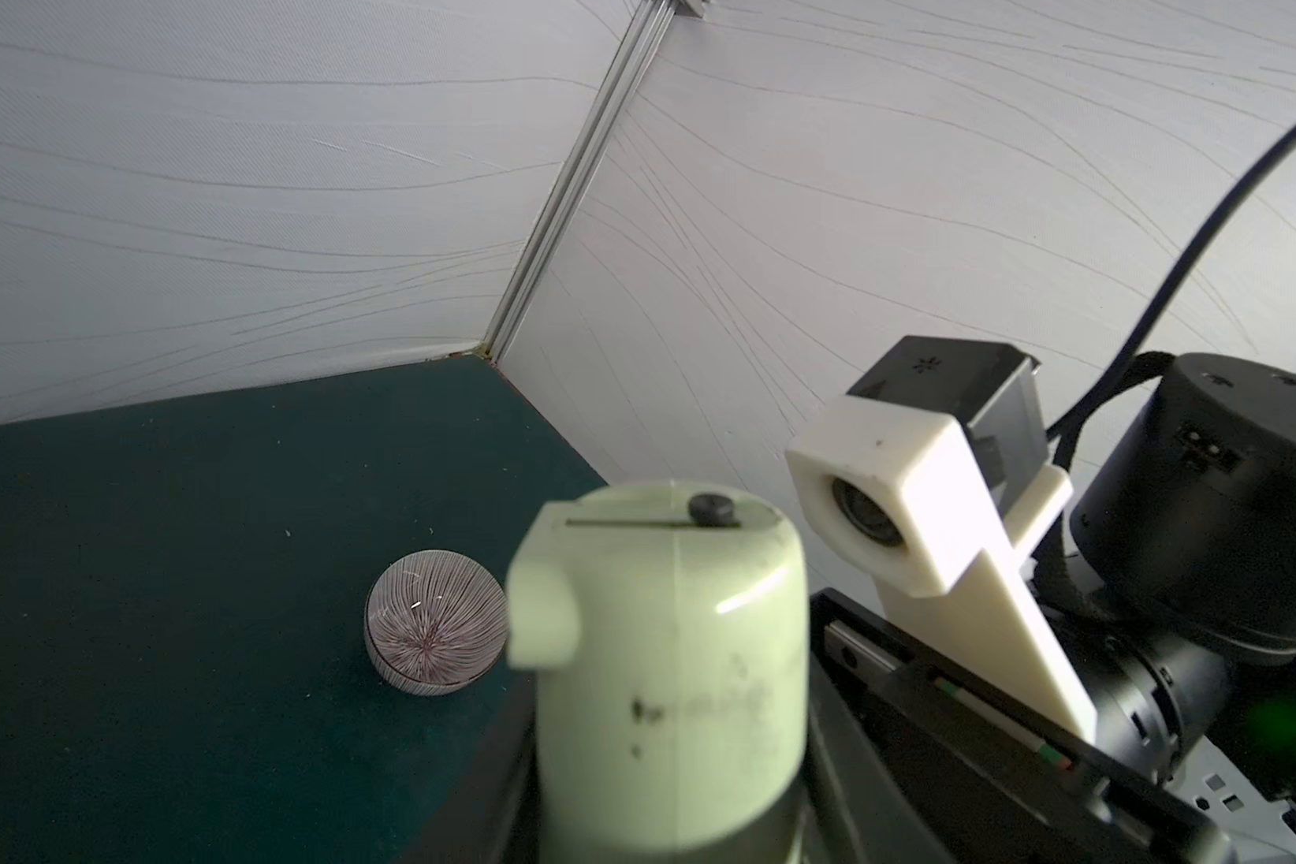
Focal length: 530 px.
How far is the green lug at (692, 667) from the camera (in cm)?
7.0
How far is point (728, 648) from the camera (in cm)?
6.4
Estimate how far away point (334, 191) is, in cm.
52.1
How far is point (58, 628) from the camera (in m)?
0.335
